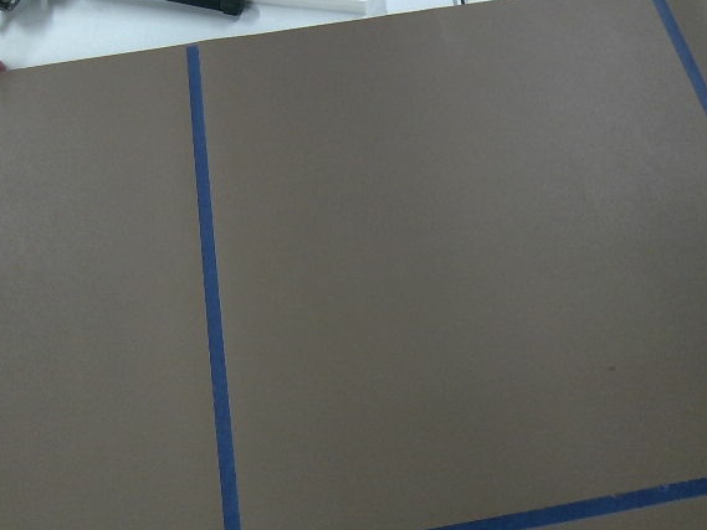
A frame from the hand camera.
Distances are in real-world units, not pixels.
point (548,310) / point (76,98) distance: 40 cm.
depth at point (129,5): 62 cm.
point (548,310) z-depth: 40 cm.
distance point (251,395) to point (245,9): 44 cm.
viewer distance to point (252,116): 46 cm.
